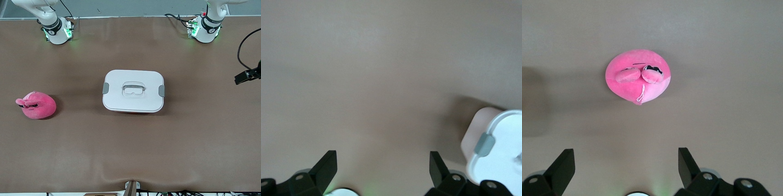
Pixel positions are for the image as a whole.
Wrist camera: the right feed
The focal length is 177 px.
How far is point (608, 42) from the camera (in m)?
0.569
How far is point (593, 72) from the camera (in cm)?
59.1
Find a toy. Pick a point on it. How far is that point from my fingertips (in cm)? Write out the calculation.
Where the fingertips would meet: pixel (626, 151), depth ≈ 16.4 cm
Toy: pixel (637, 76), depth ≈ 42.0 cm
Forward = object depth - fingertip depth = 42.0 - 16.4 = 25.6 cm
Right of the fingertips ≈ 1.1 cm
Down from the fingertips ≈ -8.4 cm
Total distance = √(forward² + right² + down²) = √(25.6² + 1.1² + (-8.4)²) = 27.0 cm
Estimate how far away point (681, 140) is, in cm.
65.0
